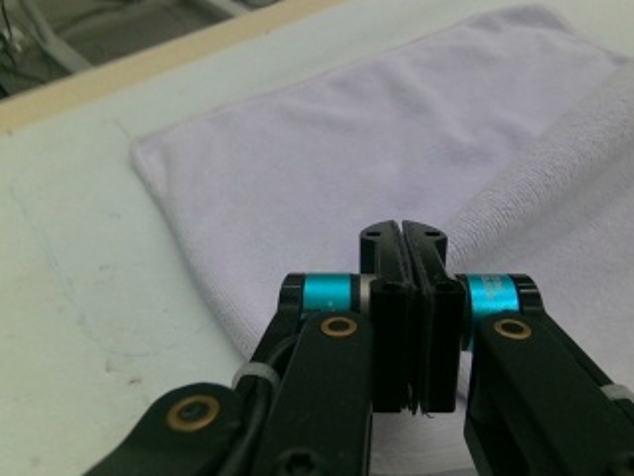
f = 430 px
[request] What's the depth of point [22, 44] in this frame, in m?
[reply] About 1.603 m
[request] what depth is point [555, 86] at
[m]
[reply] About 0.292 m
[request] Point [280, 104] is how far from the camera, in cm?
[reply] About 29.7 cm
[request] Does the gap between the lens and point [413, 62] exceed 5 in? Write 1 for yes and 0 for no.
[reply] 1
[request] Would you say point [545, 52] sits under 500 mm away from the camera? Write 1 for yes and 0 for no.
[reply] 1
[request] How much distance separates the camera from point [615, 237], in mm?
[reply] About 185 mm
